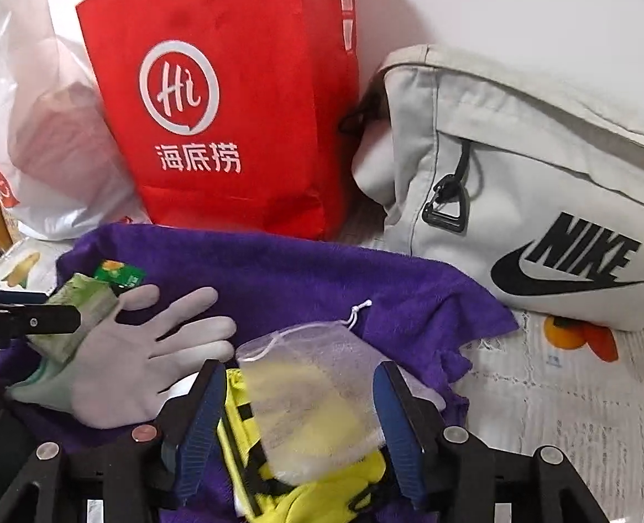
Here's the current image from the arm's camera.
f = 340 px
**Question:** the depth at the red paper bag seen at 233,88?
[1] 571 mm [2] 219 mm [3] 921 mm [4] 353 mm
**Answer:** 2

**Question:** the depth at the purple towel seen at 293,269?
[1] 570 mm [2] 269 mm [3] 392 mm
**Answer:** 2

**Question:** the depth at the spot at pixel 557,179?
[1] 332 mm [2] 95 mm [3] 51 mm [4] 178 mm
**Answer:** 4

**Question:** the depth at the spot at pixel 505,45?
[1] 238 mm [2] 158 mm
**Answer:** 1

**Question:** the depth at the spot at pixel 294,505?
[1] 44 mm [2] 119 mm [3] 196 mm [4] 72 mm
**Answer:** 2

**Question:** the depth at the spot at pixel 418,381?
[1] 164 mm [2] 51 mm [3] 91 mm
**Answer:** 1

